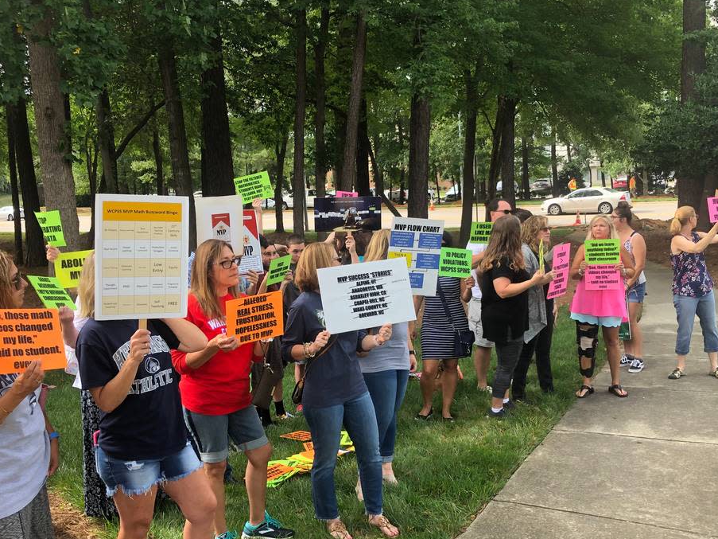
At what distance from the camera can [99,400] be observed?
2.87 metres

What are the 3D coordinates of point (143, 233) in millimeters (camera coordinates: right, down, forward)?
(-932, -155, 2891)

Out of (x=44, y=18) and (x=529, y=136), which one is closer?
(x=44, y=18)

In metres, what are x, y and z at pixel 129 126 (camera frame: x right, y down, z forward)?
(-7.09, -4.39, 20.64)

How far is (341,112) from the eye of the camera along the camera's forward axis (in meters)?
20.1

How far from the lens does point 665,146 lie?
1495 centimetres

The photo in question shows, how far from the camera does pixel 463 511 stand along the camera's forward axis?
4.40 metres

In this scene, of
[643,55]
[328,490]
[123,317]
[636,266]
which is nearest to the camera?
[123,317]

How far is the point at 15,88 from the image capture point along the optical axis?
8.43 meters

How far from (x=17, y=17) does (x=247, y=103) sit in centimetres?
1047

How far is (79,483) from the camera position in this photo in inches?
196

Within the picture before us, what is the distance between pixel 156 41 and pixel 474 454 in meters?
10.6

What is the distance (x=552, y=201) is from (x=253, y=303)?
37027mm

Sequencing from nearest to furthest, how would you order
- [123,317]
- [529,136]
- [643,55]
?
[123,317] → [643,55] → [529,136]

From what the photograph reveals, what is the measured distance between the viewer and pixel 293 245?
6.70 metres

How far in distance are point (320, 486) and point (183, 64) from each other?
34.6 feet

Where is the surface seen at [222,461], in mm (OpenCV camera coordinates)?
(-790, 1107, 3860)

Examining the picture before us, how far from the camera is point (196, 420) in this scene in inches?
149

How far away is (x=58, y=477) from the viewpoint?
16.9 ft

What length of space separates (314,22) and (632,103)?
10502 millimetres

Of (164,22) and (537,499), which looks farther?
(164,22)

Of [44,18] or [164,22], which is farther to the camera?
[164,22]

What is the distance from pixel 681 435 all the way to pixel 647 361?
2.62 m
